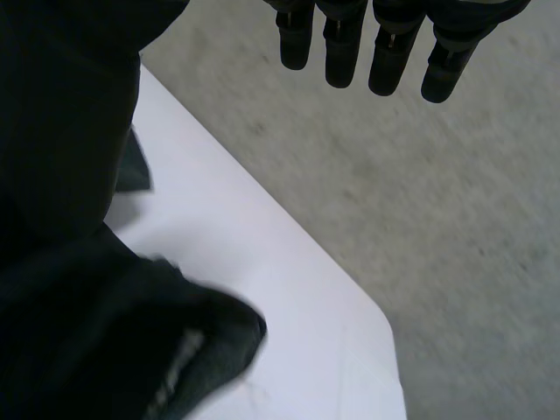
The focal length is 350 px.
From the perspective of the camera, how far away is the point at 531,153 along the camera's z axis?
541 mm

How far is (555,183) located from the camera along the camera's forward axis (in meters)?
0.55

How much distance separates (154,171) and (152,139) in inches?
2.92

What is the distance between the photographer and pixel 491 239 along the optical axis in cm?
59.3

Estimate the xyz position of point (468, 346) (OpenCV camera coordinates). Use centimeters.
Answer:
(37.0, 27.0, 66.0)

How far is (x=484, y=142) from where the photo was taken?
1.811ft

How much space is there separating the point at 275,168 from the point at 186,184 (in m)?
0.23

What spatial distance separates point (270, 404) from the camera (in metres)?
0.30

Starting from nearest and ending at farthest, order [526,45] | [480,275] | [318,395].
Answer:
[318,395] → [526,45] → [480,275]

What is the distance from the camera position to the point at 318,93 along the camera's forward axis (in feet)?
1.93

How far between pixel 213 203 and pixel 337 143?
0.26 metres

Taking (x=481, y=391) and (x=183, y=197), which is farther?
(x=481, y=391)

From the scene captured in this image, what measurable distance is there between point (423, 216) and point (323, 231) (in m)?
0.18

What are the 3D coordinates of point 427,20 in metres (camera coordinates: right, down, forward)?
(0.230, -0.285, 0.522)

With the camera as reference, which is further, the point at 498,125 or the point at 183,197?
the point at 498,125

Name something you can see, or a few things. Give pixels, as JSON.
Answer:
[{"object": "garment", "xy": [78, 350]}]

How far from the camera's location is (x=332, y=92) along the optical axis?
1.912 ft

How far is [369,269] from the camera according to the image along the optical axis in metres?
0.66
